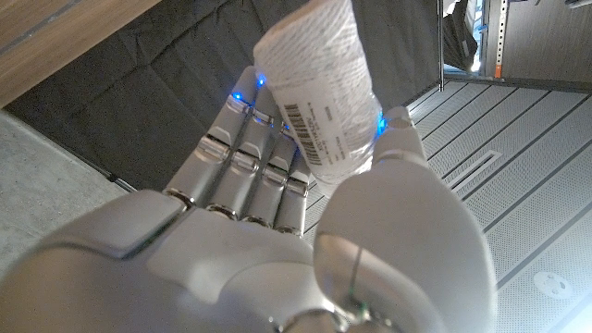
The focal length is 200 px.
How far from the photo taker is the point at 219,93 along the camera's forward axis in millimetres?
800

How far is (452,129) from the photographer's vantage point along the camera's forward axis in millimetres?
1786

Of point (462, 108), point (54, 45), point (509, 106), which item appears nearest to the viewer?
point (54, 45)

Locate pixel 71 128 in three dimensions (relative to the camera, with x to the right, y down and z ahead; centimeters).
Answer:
(-72.1, -13.1, 67.1)

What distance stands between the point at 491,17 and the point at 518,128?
2.909 feet

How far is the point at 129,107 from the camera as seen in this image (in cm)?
70.7

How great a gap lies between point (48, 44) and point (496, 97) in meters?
2.67

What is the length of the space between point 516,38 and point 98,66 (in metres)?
2.64

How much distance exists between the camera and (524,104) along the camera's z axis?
1606 mm

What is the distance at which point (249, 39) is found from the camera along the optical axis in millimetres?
746

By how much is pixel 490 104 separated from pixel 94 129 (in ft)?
8.65

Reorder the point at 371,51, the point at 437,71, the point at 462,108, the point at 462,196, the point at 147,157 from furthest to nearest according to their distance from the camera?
the point at 462,108 → the point at 462,196 → the point at 437,71 → the point at 371,51 → the point at 147,157

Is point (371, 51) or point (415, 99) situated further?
point (415, 99)

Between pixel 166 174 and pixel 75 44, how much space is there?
1.656 feet

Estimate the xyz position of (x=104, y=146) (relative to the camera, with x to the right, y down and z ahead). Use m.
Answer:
(-0.674, -0.082, 0.735)

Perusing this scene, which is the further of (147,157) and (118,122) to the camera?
(147,157)

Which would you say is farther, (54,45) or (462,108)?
(462,108)

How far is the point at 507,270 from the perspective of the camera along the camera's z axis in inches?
41.24

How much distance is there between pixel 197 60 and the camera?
716 mm

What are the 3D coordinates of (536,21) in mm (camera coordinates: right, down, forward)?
(1740, -987, 1466)

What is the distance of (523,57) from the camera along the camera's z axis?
1638 mm

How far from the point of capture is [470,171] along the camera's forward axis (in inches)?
57.85

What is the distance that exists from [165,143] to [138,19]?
37.9 cm
